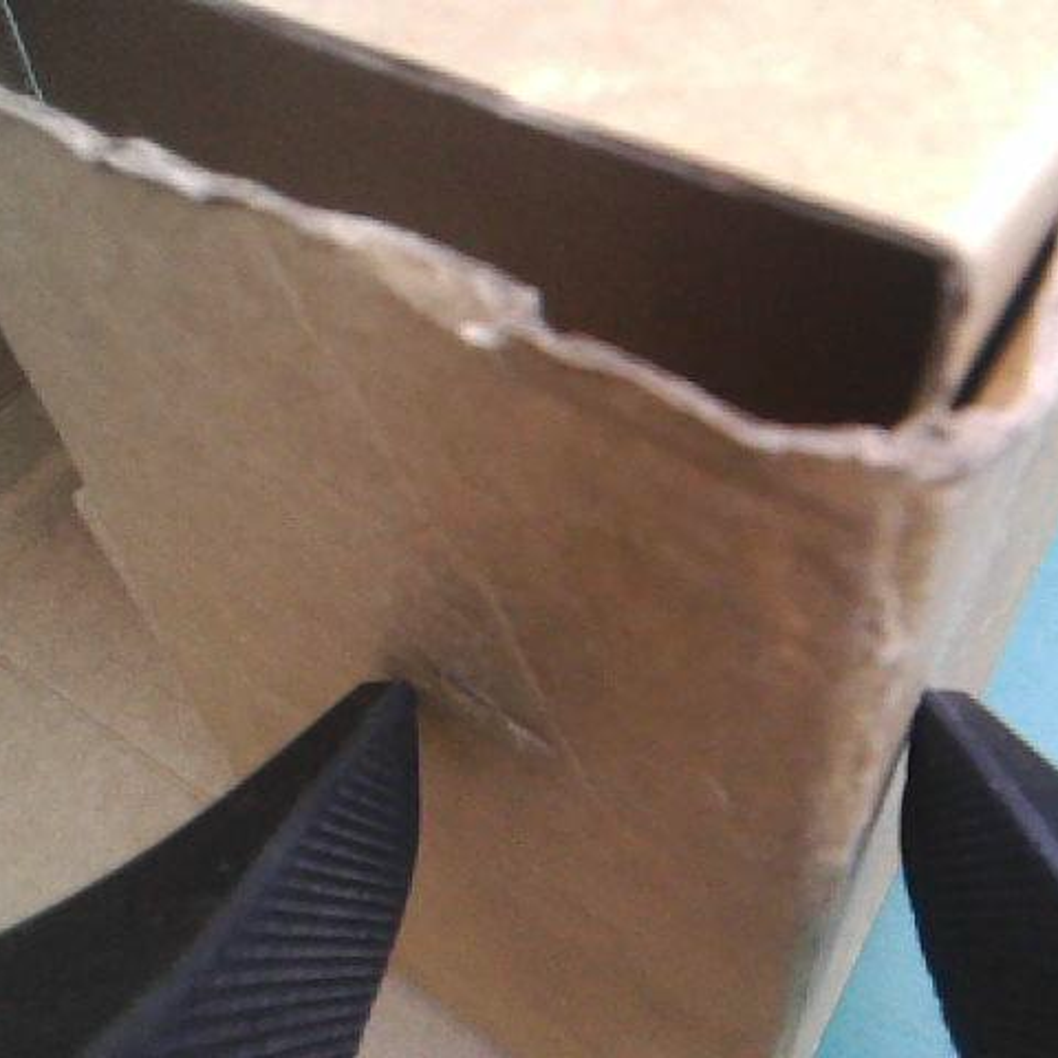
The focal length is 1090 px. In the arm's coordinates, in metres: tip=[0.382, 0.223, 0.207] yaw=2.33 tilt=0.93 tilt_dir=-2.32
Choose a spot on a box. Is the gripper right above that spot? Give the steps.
Box: at (624, 380)
Spot straight below the gripper: (661, 763)
Gap right in the picture ≈ 0.001 m
Gap up in the picture ≈ 0.006 m
Picture right, in the arm's axes = (cos(yaw), sin(yaw)) = (cos(2.33), sin(2.33)) = (-0.688, 0.725)
Picture up, in the arm's axes = (-sin(yaw), cos(yaw)) = (-0.725, -0.688)
Move = gap right * picture right + gap up * picture up = 0.001 * (-0.688, 0.725) + 0.006 * (-0.725, -0.688) = (-0.005, -0.003) m
Goal = tip + move = (0.382, 0.223) + (-0.005, -0.003) = (0.377, 0.220) m
Length of the move = sqrt((-0.005)^2 + (-0.003)^2) = 0.006 m
Lined up (within 0.02 m)? 0.006 < 0.02, so yes
